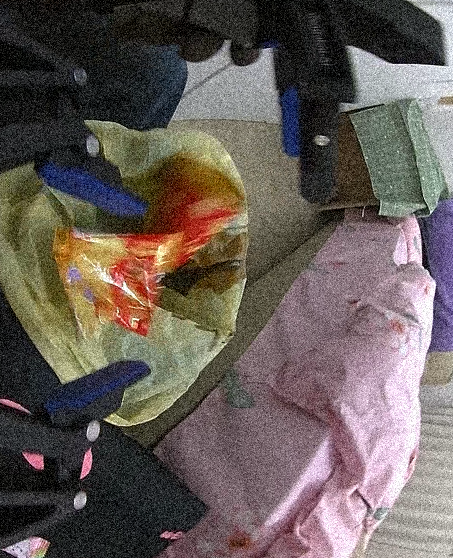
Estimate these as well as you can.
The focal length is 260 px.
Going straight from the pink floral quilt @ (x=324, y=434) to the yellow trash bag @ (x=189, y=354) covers 295 mm.
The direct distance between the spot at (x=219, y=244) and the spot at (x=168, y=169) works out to 95 mm.
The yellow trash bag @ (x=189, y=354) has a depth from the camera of 189 mm.
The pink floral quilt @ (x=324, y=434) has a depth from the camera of 332 mm.
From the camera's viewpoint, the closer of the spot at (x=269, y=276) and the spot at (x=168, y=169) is the spot at (x=168, y=169).
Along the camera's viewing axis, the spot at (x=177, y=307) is 240 mm out.
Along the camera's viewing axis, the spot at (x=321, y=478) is 296 mm out.
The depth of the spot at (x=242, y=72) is 531 mm.
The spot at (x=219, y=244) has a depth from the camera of 261 mm.
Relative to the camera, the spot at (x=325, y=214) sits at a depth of 1635 mm.
